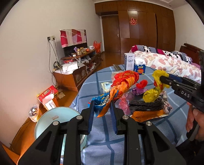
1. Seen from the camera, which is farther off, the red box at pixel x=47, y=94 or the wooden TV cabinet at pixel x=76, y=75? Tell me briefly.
Farther: the wooden TV cabinet
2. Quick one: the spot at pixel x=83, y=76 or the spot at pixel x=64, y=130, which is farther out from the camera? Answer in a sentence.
That would be the spot at pixel x=83, y=76.
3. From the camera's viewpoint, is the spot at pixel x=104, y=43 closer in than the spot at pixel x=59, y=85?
no
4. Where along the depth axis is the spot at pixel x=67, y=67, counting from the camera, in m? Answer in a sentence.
It's 1.08 metres away.
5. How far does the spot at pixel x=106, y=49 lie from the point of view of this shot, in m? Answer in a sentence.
The camera is 3.92 metres from the spot at pixel x=106, y=49.
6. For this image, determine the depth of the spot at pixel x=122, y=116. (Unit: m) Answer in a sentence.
The spot at pixel x=122, y=116 sits about 0.08 metres away.
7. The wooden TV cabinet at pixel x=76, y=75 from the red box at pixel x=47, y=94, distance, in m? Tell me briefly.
Roughly 0.58 metres.
